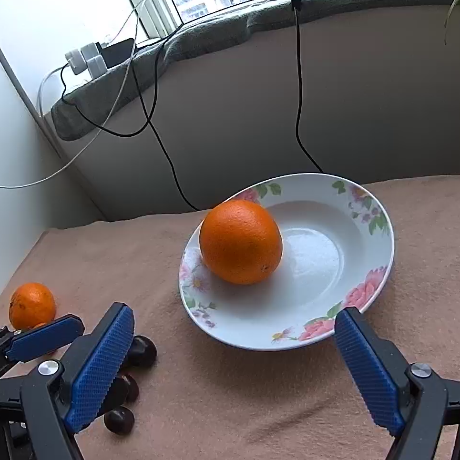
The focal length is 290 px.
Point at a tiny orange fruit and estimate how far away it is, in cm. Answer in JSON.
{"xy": [33, 304], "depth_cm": 28.9}
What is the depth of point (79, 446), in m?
0.179
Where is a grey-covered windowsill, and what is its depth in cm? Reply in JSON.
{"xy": [229, 28], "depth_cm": 31.6}
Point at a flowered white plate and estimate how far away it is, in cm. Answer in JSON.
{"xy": [337, 233], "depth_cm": 24.3}
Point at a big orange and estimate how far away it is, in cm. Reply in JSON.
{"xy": [239, 237], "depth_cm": 20.8}
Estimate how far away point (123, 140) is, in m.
0.477
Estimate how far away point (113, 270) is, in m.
0.336
